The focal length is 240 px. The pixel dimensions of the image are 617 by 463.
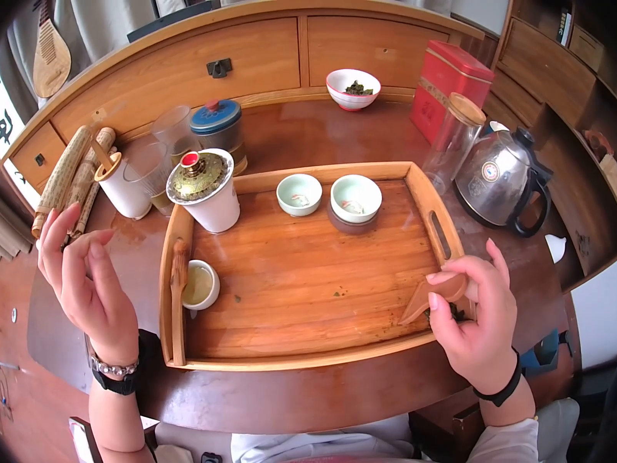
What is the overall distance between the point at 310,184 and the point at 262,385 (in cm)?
26.1

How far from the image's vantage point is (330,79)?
42.1 cm

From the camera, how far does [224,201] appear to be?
268 millimetres

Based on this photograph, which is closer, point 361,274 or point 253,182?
point 361,274

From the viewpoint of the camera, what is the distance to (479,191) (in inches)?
11.21

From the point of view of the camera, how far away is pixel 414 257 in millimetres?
283

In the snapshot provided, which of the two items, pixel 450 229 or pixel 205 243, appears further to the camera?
pixel 205 243

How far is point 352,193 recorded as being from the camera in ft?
0.93

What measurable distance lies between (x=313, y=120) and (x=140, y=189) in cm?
34.6

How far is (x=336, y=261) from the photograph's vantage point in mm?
281

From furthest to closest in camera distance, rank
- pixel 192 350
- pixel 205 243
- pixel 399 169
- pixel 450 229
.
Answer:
pixel 399 169 → pixel 205 243 → pixel 450 229 → pixel 192 350

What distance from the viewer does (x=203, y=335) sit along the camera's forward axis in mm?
235

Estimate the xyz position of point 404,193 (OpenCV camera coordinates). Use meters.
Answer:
(0.145, -0.058, 0.336)

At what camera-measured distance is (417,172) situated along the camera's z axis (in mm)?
314

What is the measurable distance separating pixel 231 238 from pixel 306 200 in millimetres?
113

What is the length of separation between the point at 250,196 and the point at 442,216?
26.6 centimetres

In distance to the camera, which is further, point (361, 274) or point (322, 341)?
point (361, 274)

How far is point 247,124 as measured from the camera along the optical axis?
440 millimetres

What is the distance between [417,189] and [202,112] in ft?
1.08

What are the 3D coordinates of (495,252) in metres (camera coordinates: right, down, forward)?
(0.191, 0.019, 0.185)

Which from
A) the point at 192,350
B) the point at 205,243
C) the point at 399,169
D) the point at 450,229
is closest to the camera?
the point at 192,350

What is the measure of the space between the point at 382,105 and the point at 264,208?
1.262ft

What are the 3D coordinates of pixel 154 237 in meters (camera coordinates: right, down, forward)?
(-0.241, 0.007, 0.313)
